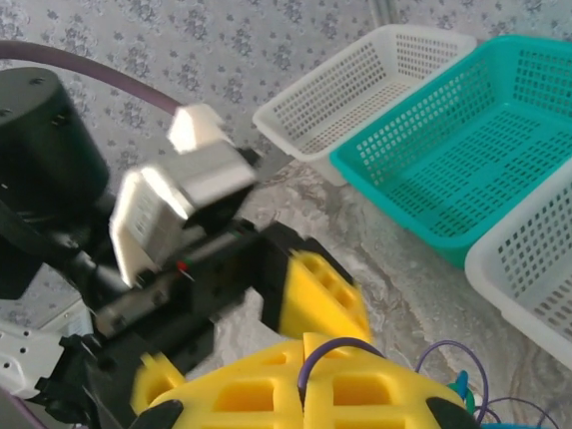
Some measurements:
### how far away is the point at x=125, y=253 from the camera in this shot
Tell me briefly.
165 mm.

### distance from camera to the point at x=395, y=332? Tell me briefly.
458 mm from the camera.

### From where the camera is, is the point at x=313, y=35 the more distant one compared to the point at x=389, y=157? Yes or no?
Yes.

### Work out how far the point at x=97, y=201 is from the camera's viewpoint. Tell me briefly.
205 mm or so.

### The point at x=366, y=32 is how far from the camera? Tell me briefly.
Depth: 800 mm.

### the point at x=141, y=186 further than 300 mm from cam
Yes or no?
No.

### How far is the point at x=395, y=332 from the point at x=141, y=186? Tell me briefly.
Just about 397 mm.

